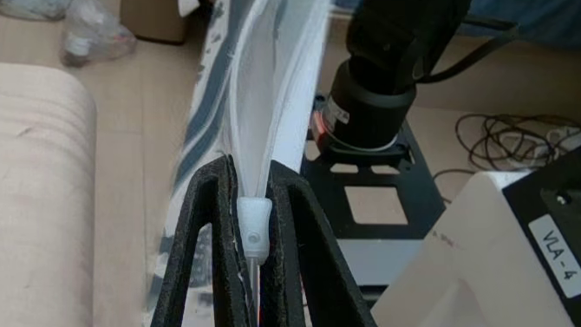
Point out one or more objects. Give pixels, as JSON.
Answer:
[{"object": "zipper slider", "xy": [254, 225]}]

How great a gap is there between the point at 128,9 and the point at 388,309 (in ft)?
4.55

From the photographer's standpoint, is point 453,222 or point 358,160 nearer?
point 453,222

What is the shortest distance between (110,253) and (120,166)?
0.837ft

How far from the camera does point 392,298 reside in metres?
0.41

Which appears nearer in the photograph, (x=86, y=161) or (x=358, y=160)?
(x=86, y=161)

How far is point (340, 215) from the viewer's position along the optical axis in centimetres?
57.0

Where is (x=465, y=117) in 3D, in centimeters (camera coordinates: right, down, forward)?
(52.5, -13.8, 185.3)

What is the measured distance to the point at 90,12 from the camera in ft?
4.75

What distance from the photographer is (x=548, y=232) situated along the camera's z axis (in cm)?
27.7

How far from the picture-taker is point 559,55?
5.745 feet

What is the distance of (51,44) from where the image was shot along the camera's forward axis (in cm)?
154.3

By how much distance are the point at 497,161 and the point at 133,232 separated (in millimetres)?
1081

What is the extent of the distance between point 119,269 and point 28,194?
86.0 cm

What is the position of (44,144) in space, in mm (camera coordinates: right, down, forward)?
(-152, -12, 331)

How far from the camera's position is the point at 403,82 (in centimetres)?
57.7

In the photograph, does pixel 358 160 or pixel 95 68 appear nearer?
pixel 358 160

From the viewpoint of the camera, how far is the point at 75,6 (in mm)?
1445
